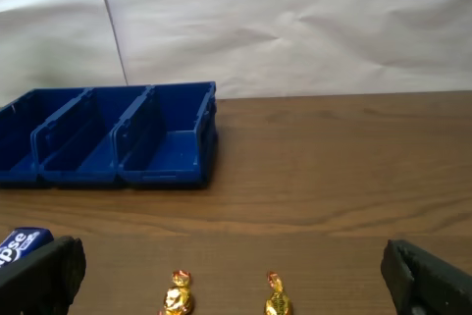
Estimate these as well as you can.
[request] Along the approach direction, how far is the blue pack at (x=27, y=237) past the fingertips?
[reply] 144mm
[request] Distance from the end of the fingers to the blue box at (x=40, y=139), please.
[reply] 355mm
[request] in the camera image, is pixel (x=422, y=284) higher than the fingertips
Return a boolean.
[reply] False
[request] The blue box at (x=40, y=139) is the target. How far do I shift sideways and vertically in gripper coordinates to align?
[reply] Left by 232mm / down by 100mm
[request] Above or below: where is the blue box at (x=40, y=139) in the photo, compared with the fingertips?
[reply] Above
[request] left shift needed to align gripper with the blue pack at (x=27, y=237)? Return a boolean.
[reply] True
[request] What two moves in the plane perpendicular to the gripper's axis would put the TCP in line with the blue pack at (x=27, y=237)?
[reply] Left by 200mm / down by 149mm
